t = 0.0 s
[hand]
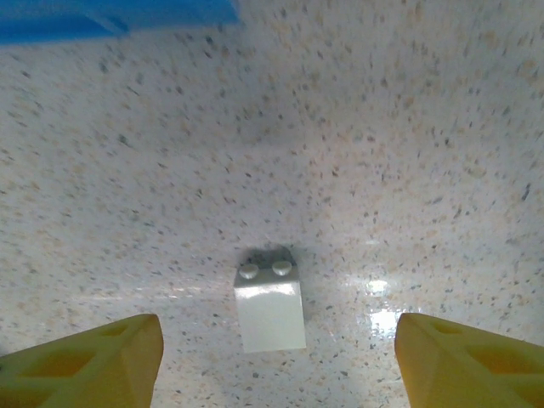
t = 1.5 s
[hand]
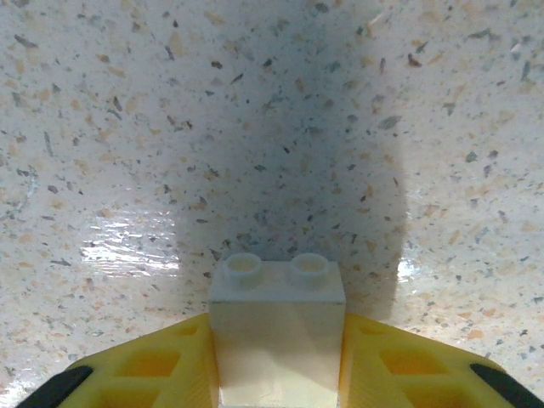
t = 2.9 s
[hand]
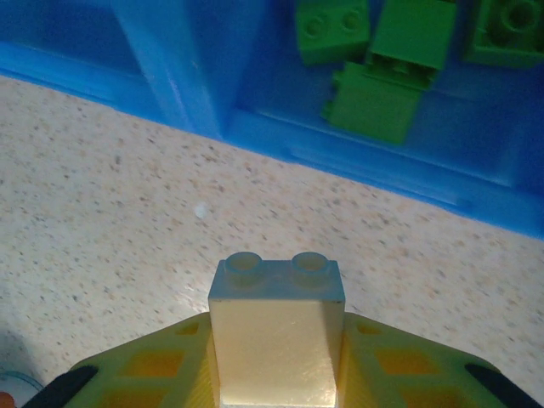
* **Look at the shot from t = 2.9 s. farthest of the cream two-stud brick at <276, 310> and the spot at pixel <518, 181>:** The spot at pixel <518, 181>
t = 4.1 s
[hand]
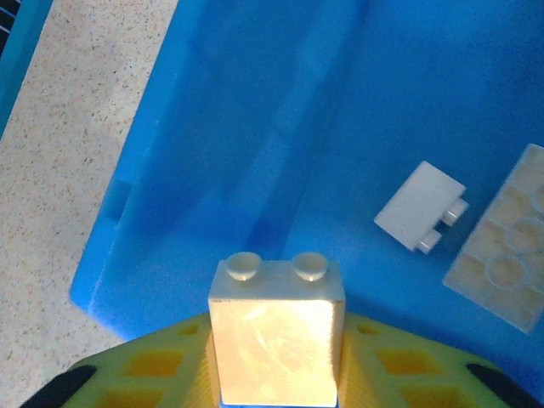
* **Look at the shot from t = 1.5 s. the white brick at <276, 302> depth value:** 8 centimeters
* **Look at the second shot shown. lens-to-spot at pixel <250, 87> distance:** 7 centimeters
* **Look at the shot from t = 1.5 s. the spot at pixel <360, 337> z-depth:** 7 centimeters
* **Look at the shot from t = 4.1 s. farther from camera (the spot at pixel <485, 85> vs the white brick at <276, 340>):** The spot at pixel <485, 85>
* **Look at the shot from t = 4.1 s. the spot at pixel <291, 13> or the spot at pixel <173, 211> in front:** The spot at pixel <173, 211>
